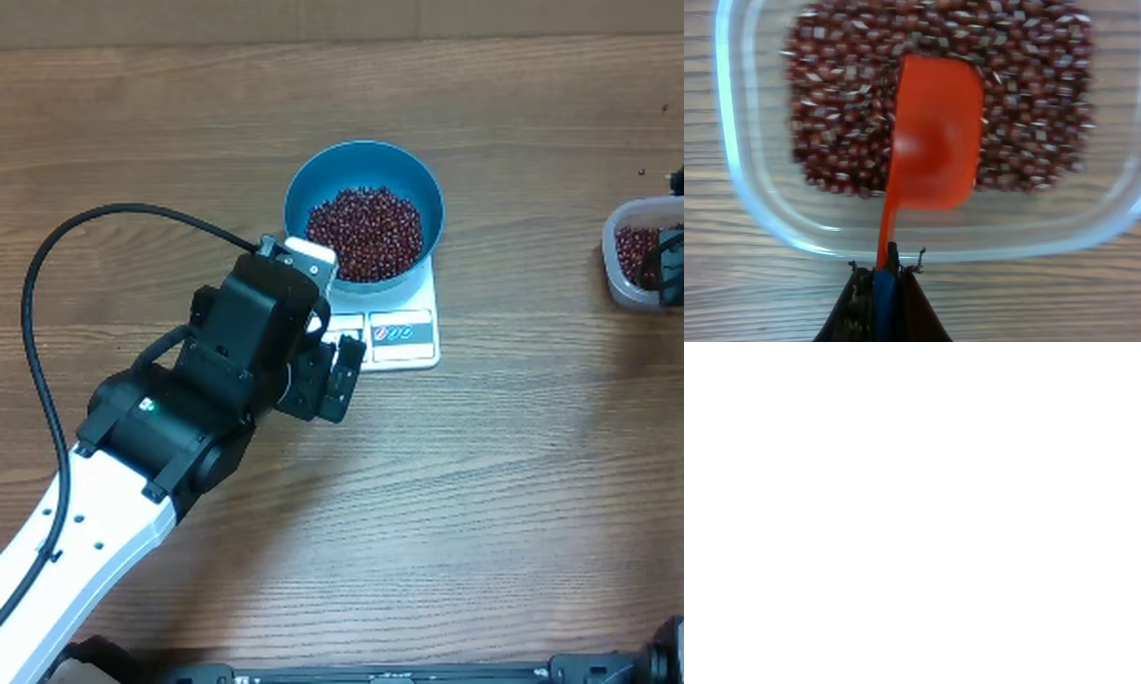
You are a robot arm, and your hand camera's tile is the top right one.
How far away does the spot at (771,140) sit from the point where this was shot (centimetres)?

around 17.8 centimetres

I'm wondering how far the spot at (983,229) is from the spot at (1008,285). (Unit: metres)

around 0.042 metres

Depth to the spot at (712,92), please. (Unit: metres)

around 0.169 metres

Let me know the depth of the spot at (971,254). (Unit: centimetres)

around 20.4 centimetres

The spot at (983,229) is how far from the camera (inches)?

around 7.9 inches

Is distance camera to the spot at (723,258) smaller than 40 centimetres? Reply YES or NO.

YES

